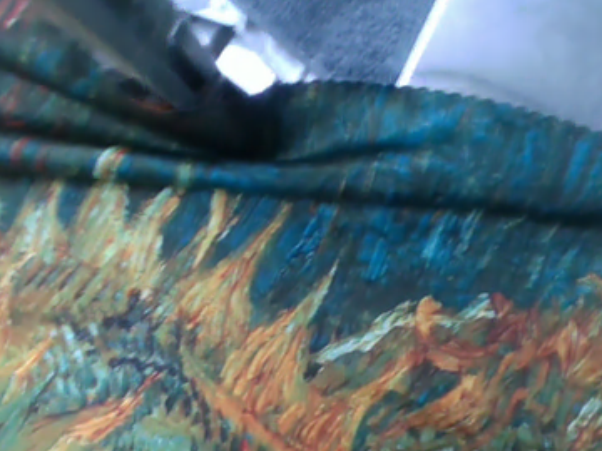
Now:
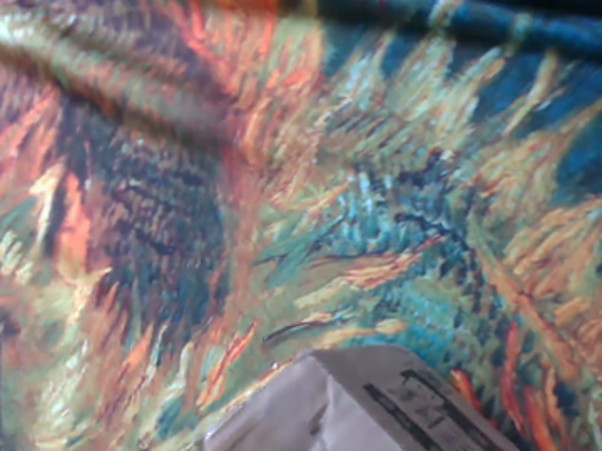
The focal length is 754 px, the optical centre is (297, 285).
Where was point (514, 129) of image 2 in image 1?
[202, 260]
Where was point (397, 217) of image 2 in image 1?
[111, 363]
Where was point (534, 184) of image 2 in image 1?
[232, 309]
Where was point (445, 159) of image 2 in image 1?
[145, 298]
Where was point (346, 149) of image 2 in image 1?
[41, 305]
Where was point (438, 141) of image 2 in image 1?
[134, 282]
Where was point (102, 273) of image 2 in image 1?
out of view
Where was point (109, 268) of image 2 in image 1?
out of view
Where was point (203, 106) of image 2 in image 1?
out of view
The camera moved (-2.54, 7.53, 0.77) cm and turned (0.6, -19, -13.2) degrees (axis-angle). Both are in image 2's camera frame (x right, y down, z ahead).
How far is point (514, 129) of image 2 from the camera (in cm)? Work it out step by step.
Match in image 1: (202, 260)
Lens distortion: small
Corrected for the turn = (202, 260) rotated by (-0.6, 19, 13.2) degrees = (460, 275)
Parallax in y = 275 - 129 = 146 px
Pixels from centre = 275 - 285 = -10 px
Depth = (focal length · move down - pixels from centre · move ahead) / parallax = (754 · 7.53 - (-10) · 0.77) / 146 = (5677.62 - (-7.7)) / 146 = 5685.32 / 146 = 38.9 cm
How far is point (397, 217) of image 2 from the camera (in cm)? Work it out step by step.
Match in image 1: (111, 363)
Lens distortion: small
Corrected for the turn = (111, 363) rotated by (-0.6, 19, 13.2) degrees = (349, 354)
Parallax in y = 354 - 217 = 137 px
Pixels from centre = 354 - 285 = 69 px
Depth = (focal length · move down - pixels from centre · move ahead) / parallax = (754 · 7.53 - 69 · 0.77) / 137 = (5677.62 - 53.13) / 137 = 5624.49 / 137 = 41.1 cm
